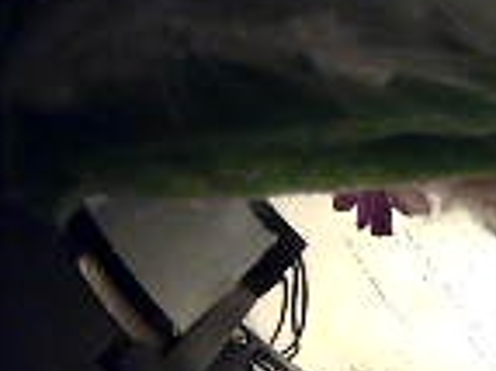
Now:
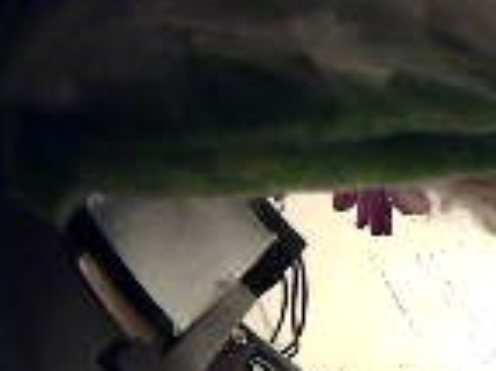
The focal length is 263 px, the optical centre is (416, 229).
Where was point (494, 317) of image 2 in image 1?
[480, 299]
